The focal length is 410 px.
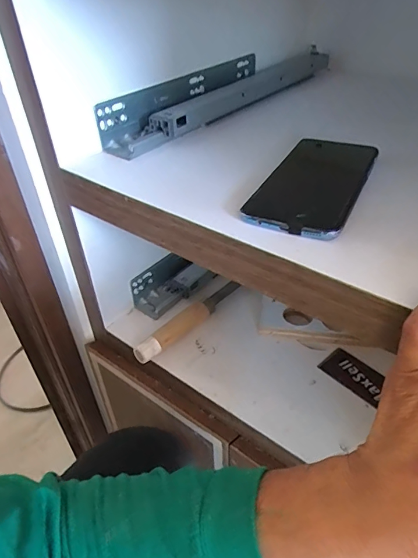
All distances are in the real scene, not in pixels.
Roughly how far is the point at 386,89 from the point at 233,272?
444mm

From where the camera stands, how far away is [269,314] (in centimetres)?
51.2

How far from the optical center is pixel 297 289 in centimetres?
27.1

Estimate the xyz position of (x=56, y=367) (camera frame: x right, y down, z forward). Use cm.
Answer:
(-24.1, 14.0, 64.7)

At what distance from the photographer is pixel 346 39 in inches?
23.60

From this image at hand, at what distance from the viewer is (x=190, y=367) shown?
1.550 feet

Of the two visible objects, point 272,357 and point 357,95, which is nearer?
point 272,357

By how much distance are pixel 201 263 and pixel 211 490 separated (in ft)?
0.526

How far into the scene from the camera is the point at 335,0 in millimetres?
572

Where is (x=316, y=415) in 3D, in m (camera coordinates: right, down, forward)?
(0.109, 0.139, 0.416)

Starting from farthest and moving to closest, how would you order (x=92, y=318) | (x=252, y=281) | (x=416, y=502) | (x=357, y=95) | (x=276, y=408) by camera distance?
(x=357, y=95)
(x=92, y=318)
(x=276, y=408)
(x=252, y=281)
(x=416, y=502)

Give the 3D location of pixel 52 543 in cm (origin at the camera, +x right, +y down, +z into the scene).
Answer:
(-10.9, 18.4, 28.6)

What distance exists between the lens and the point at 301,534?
0.232 meters

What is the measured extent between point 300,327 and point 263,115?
0.264 m

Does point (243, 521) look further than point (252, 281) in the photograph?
No

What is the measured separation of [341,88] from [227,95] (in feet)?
0.741

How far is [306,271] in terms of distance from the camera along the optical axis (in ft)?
0.853

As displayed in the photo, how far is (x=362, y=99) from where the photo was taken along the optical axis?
58.3 centimetres

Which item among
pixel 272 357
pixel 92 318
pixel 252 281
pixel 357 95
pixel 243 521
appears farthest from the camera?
pixel 357 95

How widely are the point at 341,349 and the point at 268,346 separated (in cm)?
8.5

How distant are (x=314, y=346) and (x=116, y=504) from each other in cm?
28.4

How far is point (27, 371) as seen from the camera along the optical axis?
41.08 inches

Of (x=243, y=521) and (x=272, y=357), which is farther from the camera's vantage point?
(x=272, y=357)
